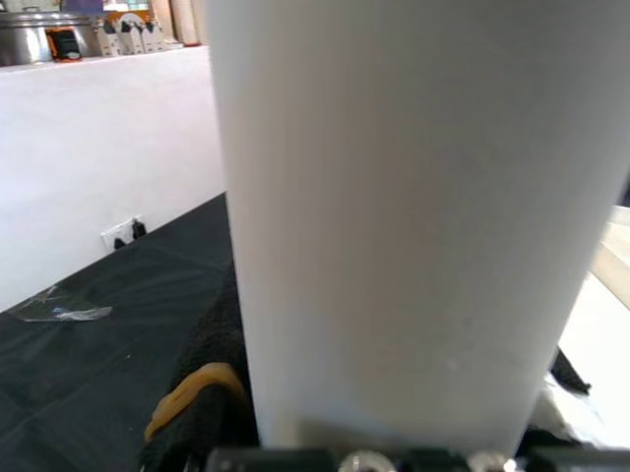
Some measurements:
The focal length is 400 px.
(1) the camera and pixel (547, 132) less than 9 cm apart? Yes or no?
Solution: Yes.
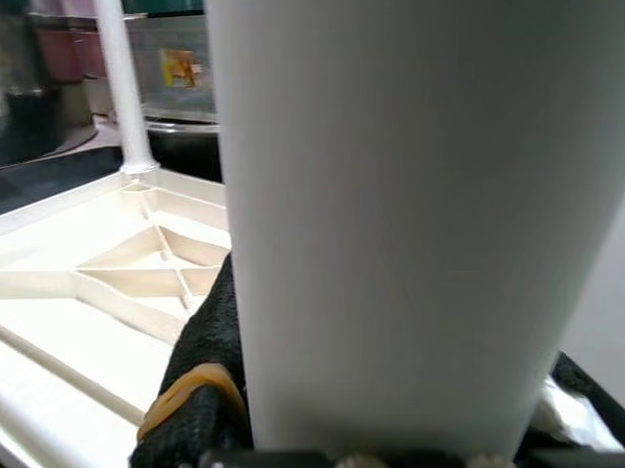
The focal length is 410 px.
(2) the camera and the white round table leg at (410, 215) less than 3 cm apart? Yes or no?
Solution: No.
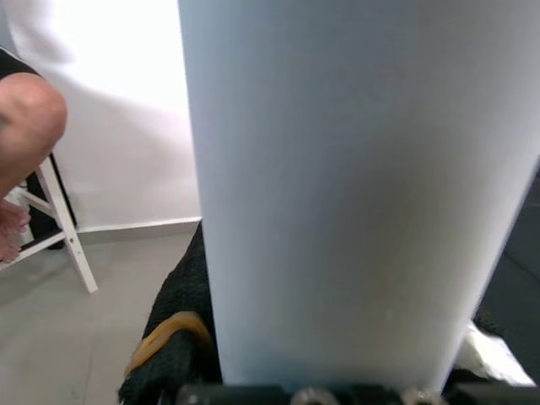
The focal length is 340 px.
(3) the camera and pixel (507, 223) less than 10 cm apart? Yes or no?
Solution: Yes.
